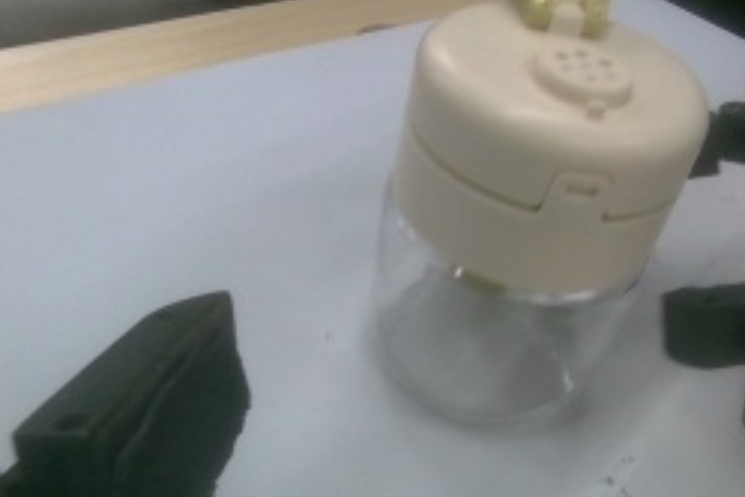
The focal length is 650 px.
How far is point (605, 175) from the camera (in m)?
0.15
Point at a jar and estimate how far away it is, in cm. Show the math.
Location: (522, 241)
Edges: (404, 112), (659, 231)
Apparent span = √((659 − 404)² + (231 − 112)²) = 281 px
Actual span ≈ 7.4 cm
Depth = focal length × actual span ÷ apparent span = 650 × 7.4 ÷ 281 = 17.1 cm
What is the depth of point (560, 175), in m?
0.15
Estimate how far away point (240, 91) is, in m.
0.35
